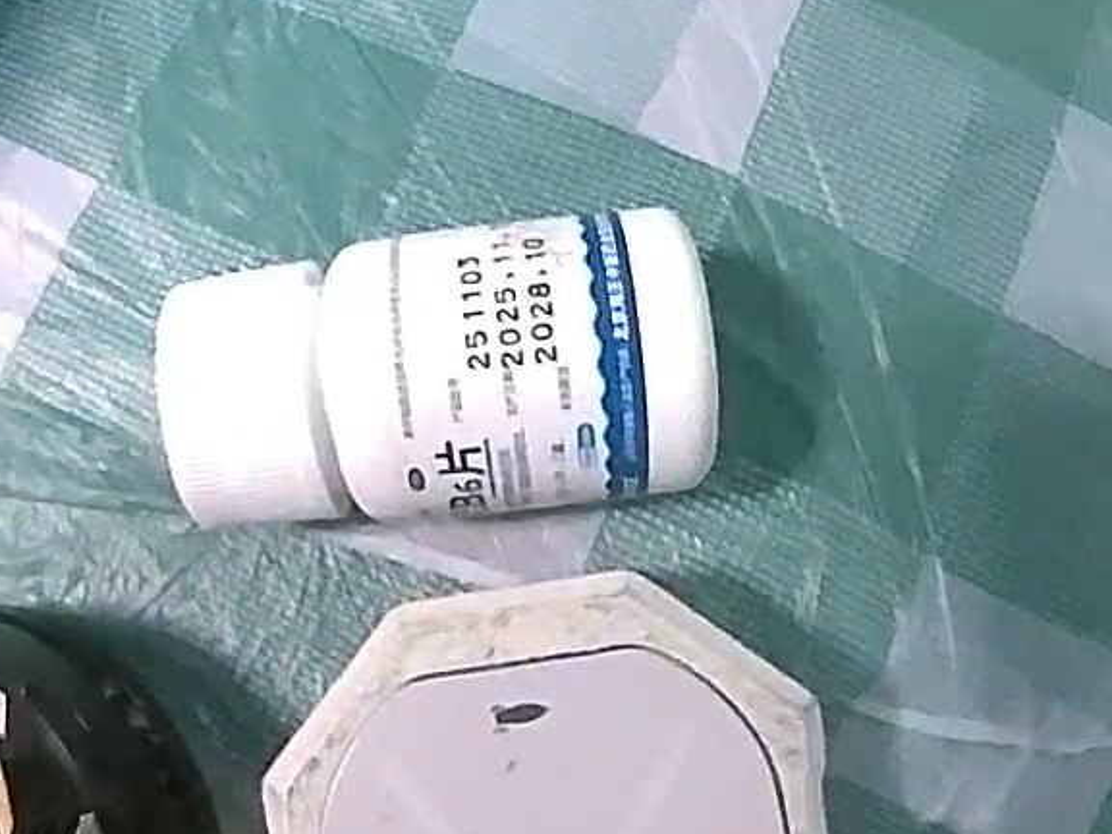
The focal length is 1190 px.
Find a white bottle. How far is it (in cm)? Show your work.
Location: (473, 369)
Edge pixels: (158, 411), (712, 343)
Size in the image = √((712 − 158)² + (411 − 343)²) = 558 px
True size ≈ 5.0 cm
Distance = focal length × true size / size in the image = 1190 × 5.0 / 558 = 10.7 cm
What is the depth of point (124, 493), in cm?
12.5
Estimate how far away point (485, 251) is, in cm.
10.3
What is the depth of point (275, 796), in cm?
10.6
